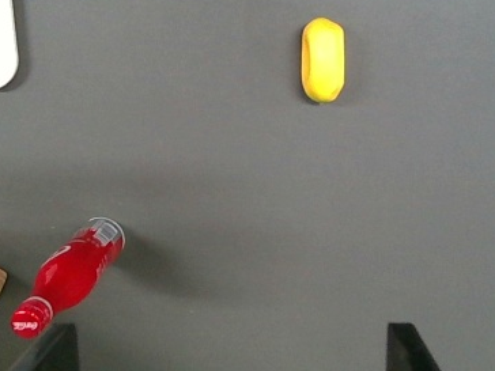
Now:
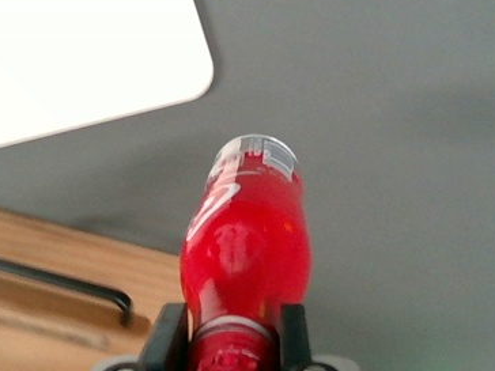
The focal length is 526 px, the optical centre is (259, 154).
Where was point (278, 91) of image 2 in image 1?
[73, 103]
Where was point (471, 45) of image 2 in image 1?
[249, 103]
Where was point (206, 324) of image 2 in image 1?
moved
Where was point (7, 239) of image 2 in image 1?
out of view
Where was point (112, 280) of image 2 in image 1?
out of view
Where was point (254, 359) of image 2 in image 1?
moved
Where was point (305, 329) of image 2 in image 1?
on the gripper
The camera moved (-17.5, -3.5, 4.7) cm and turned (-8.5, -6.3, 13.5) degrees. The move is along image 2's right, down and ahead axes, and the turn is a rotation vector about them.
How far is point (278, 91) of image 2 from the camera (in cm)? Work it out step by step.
In image 1: (73, 103)
Lens distortion: small
With the camera's turn undone = (73, 103) rotated by (8.5, 6.3, -13.5) degrees = (117, 64)
Shift in x = 117 - 278 = -161 px
Pixels from centre = 117 - 259 = -142 px
Depth = (focal length · move right - pixels from centre · move ahead) / shift = (526 · (-17.5) - (-142) · 4.7) / (-161) = (-9205 - (-667.4)) / (-161) = -8537.6 / (-161) = 53.0 cm
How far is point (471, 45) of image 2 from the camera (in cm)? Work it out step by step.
In image 1: (249, 103)
Lens distortion: small
With the camera's turn undone = (249, 103) rotated by (8.5, 6.3, -13.5) degrees = (286, 20)
Shift in x = 286 - 471 = -185 px
Pixels from centre = 286 - 259 = 27 px
Depth = (focal length · move right - pixels from centre · move ahead) / shift = (526 · (-17.5) - 27 · 4.7) / (-185) = (-9205 - 126.9) / (-185) = -9331.9 / (-185) = 50.4 cm
